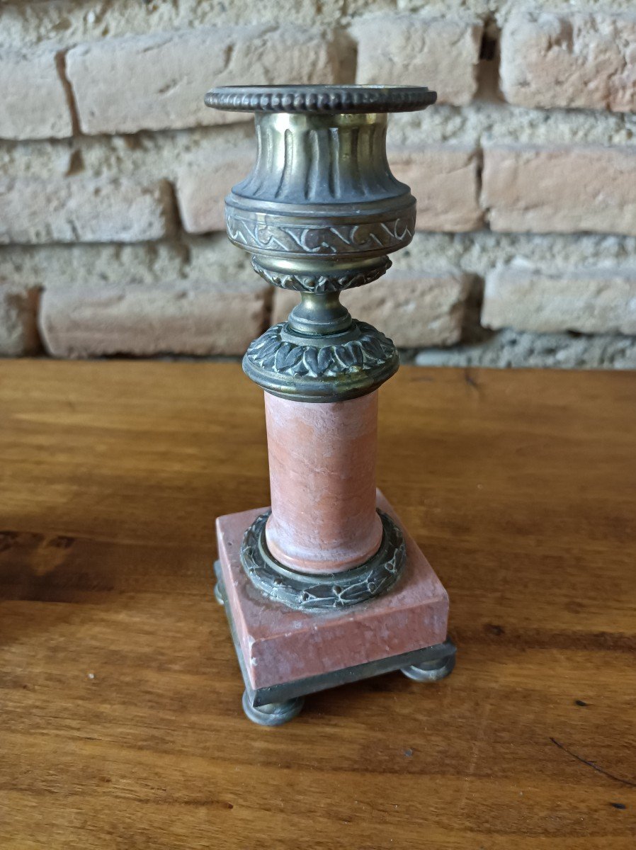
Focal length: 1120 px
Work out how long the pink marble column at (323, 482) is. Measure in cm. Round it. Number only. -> 6
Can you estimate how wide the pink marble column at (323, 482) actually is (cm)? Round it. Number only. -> 3
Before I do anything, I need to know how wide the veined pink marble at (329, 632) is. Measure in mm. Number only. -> 72
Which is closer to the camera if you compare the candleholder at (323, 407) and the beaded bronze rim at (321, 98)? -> beaded bronze rim
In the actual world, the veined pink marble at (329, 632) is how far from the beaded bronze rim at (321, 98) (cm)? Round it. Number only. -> 17
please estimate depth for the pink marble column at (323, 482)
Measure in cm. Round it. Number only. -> 37
